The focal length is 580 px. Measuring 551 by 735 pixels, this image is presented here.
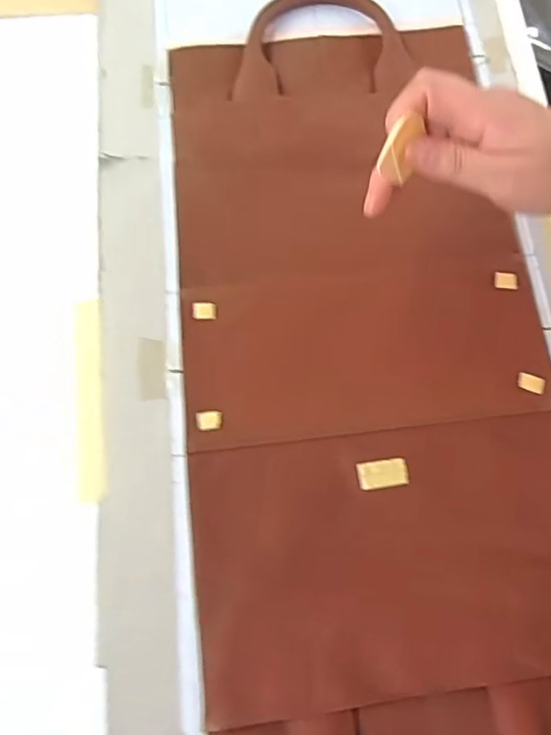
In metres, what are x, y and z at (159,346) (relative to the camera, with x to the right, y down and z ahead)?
(-0.073, -0.013, 0.390)

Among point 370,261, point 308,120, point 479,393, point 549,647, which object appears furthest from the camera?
point 308,120

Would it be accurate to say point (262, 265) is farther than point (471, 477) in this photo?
Yes

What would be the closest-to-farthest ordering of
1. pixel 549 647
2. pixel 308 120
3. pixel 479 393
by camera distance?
pixel 549 647 < pixel 479 393 < pixel 308 120

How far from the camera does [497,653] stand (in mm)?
301

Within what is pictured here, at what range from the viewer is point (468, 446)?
1.137ft

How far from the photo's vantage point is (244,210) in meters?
0.415

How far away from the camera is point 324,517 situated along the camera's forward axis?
0.336 meters

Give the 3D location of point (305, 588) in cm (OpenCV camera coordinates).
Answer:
(1.8, 12.2, 32.1)

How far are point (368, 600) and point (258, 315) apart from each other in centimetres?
18.7

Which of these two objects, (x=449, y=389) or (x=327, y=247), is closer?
(x=449, y=389)

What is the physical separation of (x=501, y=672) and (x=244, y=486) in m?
0.174

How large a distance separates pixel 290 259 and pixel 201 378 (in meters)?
0.100

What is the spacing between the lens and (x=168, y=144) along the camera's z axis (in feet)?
1.446

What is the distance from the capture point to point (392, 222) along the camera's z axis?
0.398 m

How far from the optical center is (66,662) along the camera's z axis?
331 mm

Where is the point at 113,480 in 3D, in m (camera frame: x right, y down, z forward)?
(-0.096, 0.069, 0.370)

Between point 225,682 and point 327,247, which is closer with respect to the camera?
point 225,682

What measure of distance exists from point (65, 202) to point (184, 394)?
0.168 meters

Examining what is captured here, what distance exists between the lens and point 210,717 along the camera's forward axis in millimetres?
310

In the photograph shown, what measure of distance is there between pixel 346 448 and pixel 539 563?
0.128m

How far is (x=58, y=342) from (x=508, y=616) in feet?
1.041

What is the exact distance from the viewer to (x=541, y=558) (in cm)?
31.6
